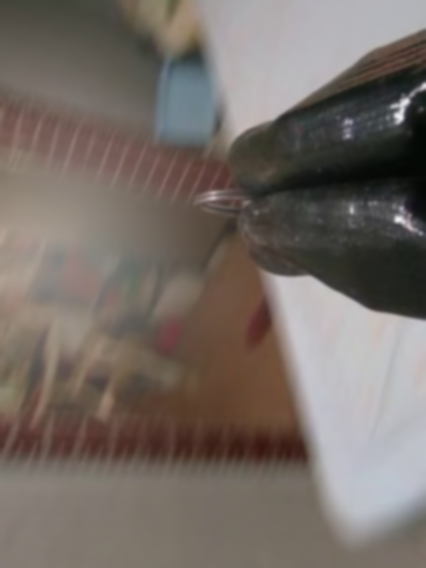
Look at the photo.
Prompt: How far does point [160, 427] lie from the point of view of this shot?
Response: Roughly 0.90 m.

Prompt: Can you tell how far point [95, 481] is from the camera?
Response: Roughly 0.86 m.

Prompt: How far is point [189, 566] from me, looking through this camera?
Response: Roughly 0.83 m.

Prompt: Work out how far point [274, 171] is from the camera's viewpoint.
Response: Roughly 0.08 m.

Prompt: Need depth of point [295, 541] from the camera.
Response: Roughly 0.89 m.

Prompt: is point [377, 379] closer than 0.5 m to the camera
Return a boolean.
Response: True

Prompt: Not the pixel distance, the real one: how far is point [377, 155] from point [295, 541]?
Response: Roughly 0.96 m.

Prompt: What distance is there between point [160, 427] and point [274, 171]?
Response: Roughly 0.88 m.

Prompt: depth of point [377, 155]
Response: Roughly 0.06 m.

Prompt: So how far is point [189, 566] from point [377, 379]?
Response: Roughly 0.73 m.

